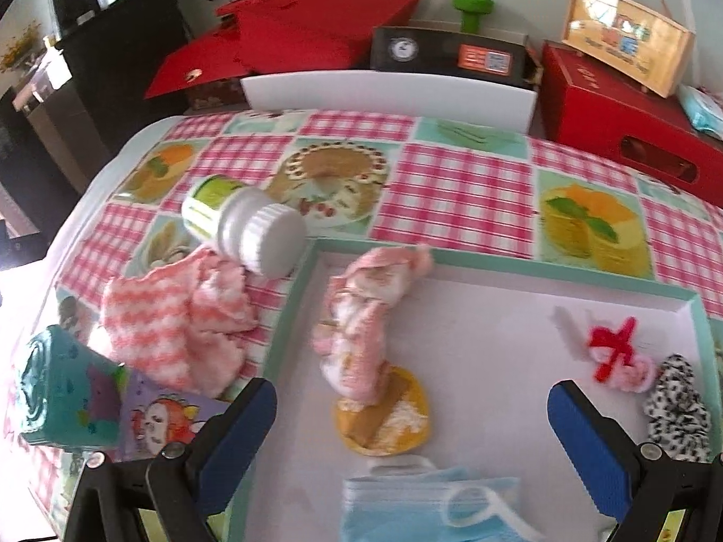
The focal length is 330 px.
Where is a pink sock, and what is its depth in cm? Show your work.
Position in the image: (364, 315)
Edges: (334, 388), (391, 246)
Span in the image = sqrt((391 - 334)**2 + (388 - 246)**2) = 153 px
Physical span ~ 8.1 cm
Depth = focal length * physical span / span in the image = 330 * 8.1 / 153 = 17.5 cm
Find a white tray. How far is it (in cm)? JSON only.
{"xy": [292, 320], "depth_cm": 19.1}
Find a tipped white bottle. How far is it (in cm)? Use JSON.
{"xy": [244, 224], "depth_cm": 19.2}
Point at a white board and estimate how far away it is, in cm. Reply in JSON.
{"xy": [388, 92], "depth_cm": 35.0}
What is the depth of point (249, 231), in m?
0.19
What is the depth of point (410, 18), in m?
0.45
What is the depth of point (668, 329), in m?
0.20
